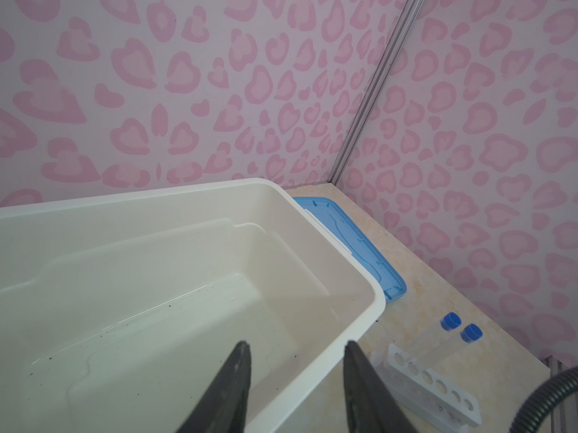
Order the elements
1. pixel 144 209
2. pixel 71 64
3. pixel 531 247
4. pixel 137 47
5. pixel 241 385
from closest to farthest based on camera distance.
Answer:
pixel 241 385 → pixel 144 209 → pixel 71 64 → pixel 137 47 → pixel 531 247

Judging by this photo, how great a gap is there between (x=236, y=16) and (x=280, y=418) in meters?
0.527

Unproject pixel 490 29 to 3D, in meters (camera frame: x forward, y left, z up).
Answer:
(0.553, -0.472, 0.411)

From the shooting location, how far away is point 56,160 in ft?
1.250

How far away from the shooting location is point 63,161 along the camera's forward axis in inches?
15.22

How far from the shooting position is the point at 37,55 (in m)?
0.309

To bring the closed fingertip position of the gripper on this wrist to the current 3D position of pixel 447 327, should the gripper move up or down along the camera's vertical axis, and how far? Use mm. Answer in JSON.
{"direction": "down", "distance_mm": 74}

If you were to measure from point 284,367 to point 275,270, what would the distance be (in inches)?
4.99

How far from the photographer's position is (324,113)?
695 millimetres

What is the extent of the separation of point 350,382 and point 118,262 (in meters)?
0.284

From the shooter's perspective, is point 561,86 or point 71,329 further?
point 561,86

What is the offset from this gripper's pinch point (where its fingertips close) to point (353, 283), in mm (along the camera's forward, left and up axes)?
(191, -75, -23)

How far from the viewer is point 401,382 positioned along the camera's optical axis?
350 millimetres

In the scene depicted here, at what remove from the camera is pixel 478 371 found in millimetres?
451

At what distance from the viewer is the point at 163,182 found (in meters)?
0.511

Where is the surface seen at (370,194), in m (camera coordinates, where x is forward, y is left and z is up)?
(0.839, -0.285, 0.072)

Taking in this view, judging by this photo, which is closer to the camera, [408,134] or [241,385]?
[241,385]

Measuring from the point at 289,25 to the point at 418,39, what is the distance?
40.4cm

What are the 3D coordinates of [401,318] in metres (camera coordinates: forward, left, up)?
(0.488, -0.230, -0.196)

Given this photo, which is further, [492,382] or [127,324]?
[492,382]

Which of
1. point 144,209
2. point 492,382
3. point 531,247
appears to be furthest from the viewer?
point 531,247

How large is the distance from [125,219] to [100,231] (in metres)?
0.023

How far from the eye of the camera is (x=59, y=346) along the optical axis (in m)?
0.275

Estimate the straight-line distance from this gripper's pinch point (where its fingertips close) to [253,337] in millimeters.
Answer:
293

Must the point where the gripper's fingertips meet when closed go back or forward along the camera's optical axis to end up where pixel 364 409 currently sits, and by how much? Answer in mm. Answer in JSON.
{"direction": "back", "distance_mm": 28}

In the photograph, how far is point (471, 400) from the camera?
341mm

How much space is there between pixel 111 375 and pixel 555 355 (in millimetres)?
892
